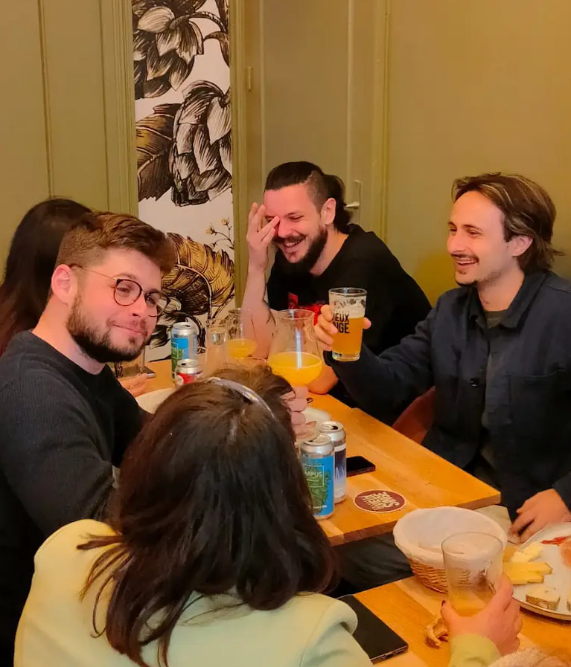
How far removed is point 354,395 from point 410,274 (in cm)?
95

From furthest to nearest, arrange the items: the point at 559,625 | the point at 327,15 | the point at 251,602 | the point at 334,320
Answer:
1. the point at 327,15
2. the point at 334,320
3. the point at 559,625
4. the point at 251,602

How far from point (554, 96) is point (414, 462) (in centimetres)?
115

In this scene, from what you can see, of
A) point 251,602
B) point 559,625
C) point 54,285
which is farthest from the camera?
point 54,285

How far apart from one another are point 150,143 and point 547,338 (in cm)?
237

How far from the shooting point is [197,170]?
4.04m

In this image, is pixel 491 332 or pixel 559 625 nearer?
pixel 559 625

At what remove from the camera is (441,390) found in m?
2.37

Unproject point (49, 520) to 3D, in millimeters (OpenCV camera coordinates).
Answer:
(-395, 313, 1421)

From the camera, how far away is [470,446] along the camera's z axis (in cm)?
231

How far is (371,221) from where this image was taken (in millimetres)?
3260

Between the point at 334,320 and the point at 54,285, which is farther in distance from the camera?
the point at 334,320

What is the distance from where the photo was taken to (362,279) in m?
2.71

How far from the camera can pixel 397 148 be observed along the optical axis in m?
3.08

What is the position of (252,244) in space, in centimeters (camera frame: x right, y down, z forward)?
(-11, -29, 278)

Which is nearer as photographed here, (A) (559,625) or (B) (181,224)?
(A) (559,625)

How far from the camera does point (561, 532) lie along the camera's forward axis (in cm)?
152

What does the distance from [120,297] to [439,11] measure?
1.67m

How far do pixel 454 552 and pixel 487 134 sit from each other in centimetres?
171

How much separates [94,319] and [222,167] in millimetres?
2575

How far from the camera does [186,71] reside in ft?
12.8

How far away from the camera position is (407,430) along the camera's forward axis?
2576 millimetres

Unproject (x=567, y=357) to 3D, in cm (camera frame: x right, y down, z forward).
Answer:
(71, 6, 209)
